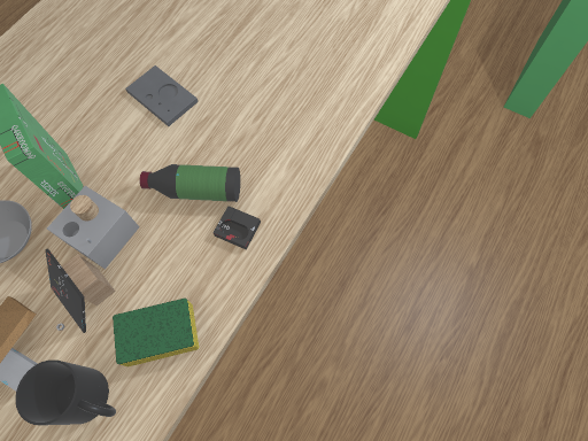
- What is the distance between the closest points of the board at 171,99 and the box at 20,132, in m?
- roughly 0.164 metres
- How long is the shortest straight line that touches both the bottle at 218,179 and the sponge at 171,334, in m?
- roughly 0.172 metres
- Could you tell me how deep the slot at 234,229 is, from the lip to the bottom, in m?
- roughly 0.011 metres
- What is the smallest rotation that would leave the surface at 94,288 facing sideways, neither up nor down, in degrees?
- roughly 1 degree
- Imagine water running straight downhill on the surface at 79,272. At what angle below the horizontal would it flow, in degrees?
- roughly 0 degrees
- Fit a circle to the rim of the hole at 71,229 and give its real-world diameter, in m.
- roughly 0.026 metres
